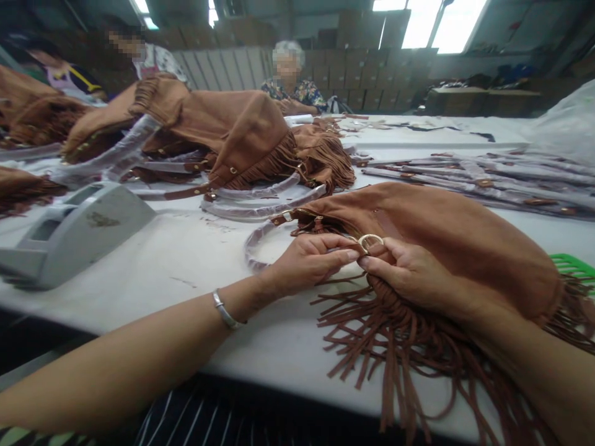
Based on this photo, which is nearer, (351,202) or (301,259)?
(301,259)

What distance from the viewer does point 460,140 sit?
2.665ft

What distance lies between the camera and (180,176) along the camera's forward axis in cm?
61.7

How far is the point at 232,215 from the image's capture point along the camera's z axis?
40.9 centimetres

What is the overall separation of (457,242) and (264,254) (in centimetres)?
28.5

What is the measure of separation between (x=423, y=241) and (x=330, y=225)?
0.502 feet

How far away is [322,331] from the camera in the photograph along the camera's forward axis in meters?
0.22

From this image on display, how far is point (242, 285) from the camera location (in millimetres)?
211

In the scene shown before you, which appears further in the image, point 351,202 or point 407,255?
point 351,202

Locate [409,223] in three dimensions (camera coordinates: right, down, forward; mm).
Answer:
(180, 2, 298)

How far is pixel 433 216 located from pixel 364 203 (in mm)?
113

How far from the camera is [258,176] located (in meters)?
0.48

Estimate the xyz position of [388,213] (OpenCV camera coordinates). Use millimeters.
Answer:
(159, -22, 328)

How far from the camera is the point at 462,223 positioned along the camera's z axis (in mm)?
258

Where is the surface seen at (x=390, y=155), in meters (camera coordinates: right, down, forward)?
(0.337, -0.327, 0.687)

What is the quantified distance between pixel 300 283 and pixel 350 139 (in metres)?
0.92

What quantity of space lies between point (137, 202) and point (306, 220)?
0.33 meters

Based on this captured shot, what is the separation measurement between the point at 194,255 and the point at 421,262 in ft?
1.10

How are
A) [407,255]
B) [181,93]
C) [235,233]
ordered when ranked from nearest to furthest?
[407,255] → [235,233] → [181,93]

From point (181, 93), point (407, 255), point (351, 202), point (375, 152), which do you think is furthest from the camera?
point (375, 152)

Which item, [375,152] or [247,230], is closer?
[247,230]

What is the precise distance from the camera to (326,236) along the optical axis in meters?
0.23

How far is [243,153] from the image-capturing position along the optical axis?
435 millimetres
